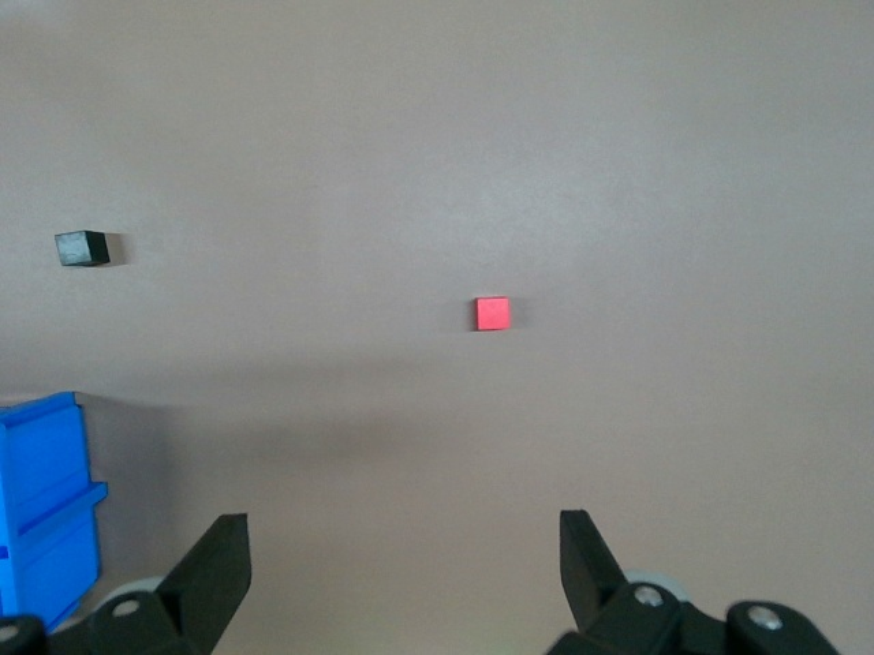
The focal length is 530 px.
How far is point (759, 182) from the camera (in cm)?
61.6
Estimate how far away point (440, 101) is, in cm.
60.5
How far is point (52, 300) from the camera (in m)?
0.625
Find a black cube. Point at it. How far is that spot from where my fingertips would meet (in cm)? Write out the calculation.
Where the fingertips would meet: pixel (405, 522), depth ≈ 16.4 cm
Black cube: pixel (79, 249), depth ≈ 58.4 cm
Forward = object depth − fingertip depth = 58.4 − 16.4 = 42.0 cm
Right of the fingertips ≈ -39.1 cm
Down from the fingertips ≈ -15.0 cm
Straight-line distance = √(forward² + right² + down²) = √(42.0² + (-39.1)² + (-15.0)²) = 59.3 cm
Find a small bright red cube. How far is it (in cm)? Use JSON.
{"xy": [493, 310], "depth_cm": 59.9}
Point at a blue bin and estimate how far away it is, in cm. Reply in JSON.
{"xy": [49, 556], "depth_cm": 56.4}
